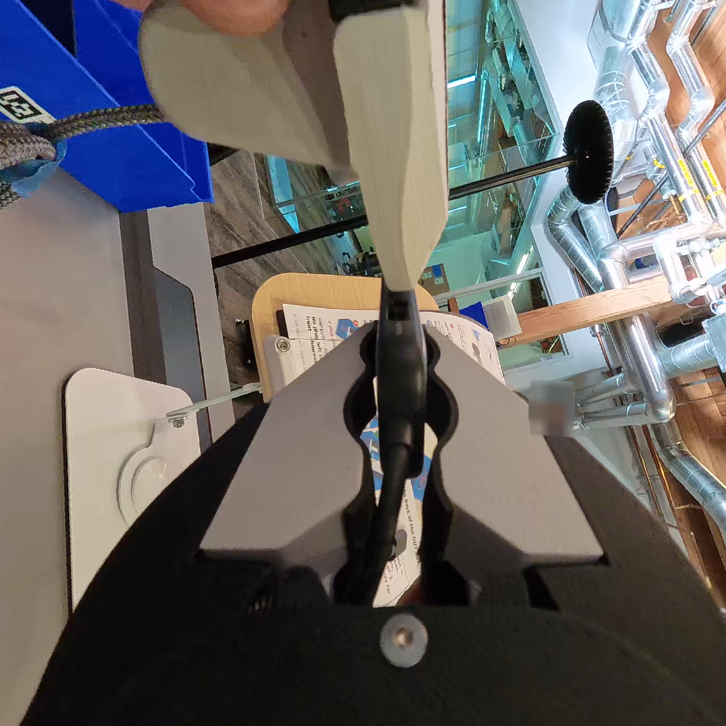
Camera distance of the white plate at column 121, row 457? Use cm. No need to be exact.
The white plate at column 121, row 457 sits about 38 cm away.
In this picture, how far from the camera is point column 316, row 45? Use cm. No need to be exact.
I'd estimate 7 cm.
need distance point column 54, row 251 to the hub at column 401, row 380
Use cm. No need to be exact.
They're about 41 cm apart.
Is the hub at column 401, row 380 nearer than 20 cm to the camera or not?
yes
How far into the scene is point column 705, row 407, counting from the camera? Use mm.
Looks like 3344 mm.
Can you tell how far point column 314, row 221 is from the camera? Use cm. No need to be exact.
473 cm from the camera.
